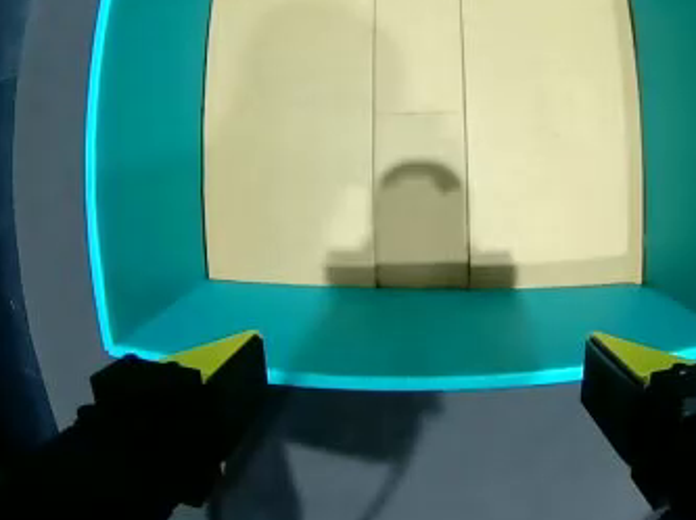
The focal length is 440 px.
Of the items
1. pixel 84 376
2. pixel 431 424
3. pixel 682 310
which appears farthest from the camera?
pixel 84 376

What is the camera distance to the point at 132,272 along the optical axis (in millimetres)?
261

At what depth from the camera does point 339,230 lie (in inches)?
13.11

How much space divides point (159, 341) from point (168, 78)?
18.0 cm

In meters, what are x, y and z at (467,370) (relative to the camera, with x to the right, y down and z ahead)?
(0.055, 0.055, 0.204)

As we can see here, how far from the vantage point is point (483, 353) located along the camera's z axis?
0.720ft

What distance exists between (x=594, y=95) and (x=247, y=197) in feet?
0.92

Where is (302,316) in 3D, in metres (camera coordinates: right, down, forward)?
(-0.030, 0.037, 0.285)

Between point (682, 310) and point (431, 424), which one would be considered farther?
point (431, 424)

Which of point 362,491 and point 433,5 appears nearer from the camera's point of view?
point 433,5

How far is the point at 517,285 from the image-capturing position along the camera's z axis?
0.32m

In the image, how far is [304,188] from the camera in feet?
1.09

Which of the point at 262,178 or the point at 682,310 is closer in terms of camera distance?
the point at 682,310

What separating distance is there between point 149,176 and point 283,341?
14.1 cm

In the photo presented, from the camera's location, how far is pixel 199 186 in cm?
34.5

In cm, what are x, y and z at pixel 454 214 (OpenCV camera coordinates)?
(7.7, -3.3, 31.5)

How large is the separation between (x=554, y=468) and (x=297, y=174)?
0.34 meters

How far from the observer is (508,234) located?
0.31m

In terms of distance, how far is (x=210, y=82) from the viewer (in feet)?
1.09

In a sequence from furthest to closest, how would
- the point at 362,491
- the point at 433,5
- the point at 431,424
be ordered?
the point at 362,491 > the point at 431,424 > the point at 433,5

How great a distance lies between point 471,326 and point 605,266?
13.5 cm

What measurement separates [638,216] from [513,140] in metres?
0.12

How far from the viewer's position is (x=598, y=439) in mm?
338
